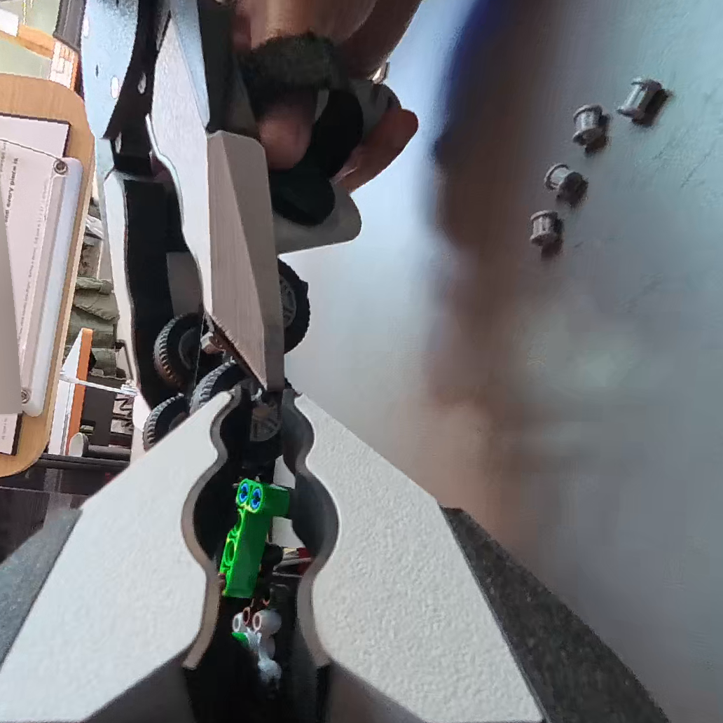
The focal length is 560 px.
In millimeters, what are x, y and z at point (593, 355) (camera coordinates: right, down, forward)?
(62, 1, 172)

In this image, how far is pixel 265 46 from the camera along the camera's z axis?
0.170m

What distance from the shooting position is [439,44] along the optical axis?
27.6 centimetres

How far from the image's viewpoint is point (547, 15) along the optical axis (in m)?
0.224

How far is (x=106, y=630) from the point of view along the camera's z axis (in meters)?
0.065

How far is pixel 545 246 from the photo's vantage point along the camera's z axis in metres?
0.197

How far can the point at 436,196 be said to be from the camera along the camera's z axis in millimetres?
251

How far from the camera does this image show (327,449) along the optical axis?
0.112 metres

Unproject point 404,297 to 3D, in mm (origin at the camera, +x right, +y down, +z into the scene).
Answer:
(15, -23, 251)

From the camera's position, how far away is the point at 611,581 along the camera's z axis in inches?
5.81

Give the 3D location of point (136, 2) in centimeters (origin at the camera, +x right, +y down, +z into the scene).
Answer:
(-6.5, -9.8, 17.1)

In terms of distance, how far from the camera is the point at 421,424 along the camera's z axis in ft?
0.728

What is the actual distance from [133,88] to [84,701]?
18.6 cm
